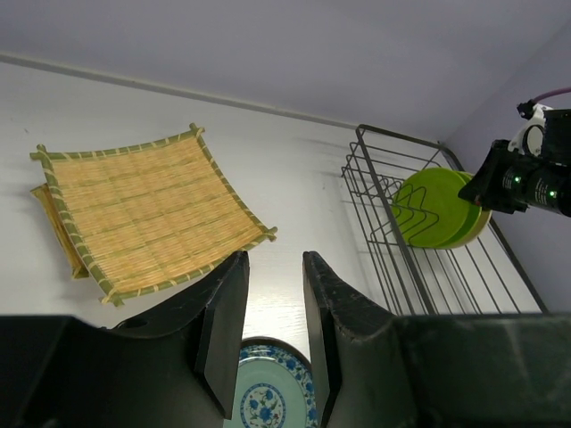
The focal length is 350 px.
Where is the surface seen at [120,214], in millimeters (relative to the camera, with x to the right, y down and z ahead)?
(-195, -5, 406)

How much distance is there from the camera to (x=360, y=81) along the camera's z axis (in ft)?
2.478

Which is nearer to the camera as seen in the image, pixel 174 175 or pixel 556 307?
pixel 174 175

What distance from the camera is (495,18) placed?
70.0 cm

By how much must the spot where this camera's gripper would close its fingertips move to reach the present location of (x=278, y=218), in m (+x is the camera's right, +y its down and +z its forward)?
(-0.009, -0.016, 0.404)

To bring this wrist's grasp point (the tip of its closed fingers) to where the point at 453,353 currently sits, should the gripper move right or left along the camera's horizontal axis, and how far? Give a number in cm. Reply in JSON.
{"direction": "right", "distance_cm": 2.1}

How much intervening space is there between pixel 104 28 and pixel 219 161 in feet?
0.885

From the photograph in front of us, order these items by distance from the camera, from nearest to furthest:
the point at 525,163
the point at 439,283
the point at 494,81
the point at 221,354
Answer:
the point at 221,354
the point at 525,163
the point at 439,283
the point at 494,81

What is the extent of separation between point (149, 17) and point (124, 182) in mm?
292

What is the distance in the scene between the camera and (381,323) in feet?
0.239

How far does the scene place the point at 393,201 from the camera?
696mm

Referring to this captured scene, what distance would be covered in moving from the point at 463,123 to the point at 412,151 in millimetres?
204

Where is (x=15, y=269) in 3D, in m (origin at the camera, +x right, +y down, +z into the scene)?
(-0.279, 0.052, 0.353)

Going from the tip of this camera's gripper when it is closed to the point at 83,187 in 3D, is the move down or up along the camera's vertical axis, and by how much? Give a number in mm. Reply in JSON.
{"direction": "up", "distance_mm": 53}

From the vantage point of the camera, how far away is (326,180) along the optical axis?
0.661 meters

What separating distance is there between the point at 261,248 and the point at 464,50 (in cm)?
63.5

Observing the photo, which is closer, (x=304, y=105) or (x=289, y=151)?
(x=289, y=151)

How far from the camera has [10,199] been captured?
1.285 feet

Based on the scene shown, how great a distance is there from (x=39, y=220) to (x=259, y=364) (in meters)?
0.300

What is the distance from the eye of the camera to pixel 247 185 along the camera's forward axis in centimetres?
56.6

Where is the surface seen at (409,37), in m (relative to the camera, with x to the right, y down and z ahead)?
(0.244, -0.364, 0.691)

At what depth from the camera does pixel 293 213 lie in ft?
1.882

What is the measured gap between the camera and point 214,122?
622mm

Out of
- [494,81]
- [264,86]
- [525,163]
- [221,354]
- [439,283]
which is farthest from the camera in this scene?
[494,81]

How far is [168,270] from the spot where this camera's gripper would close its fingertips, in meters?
0.272

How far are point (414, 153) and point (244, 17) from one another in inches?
20.62

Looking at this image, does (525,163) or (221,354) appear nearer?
(221,354)
